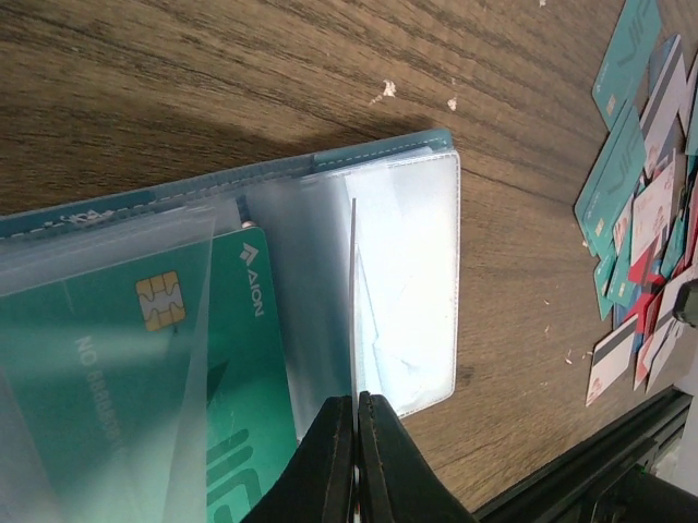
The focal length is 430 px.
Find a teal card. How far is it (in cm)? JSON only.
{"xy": [622, 173], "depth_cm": 27.6}
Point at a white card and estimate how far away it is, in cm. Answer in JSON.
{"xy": [652, 202], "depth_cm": 32.4}
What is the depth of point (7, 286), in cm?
7.1
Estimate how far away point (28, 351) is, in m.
0.074
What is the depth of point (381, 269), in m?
0.126
